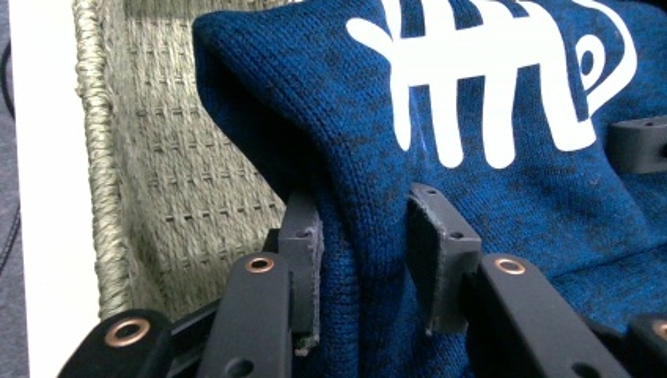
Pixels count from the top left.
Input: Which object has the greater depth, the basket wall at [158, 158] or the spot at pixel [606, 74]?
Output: The basket wall at [158, 158].
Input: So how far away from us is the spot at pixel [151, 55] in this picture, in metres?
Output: 0.241 m.
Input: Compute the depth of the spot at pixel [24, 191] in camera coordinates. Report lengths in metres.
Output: 0.182 m.
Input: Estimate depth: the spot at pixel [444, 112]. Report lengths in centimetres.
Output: 12.0 cm.
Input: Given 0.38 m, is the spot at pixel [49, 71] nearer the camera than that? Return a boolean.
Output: True
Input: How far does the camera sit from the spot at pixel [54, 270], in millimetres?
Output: 173 mm.
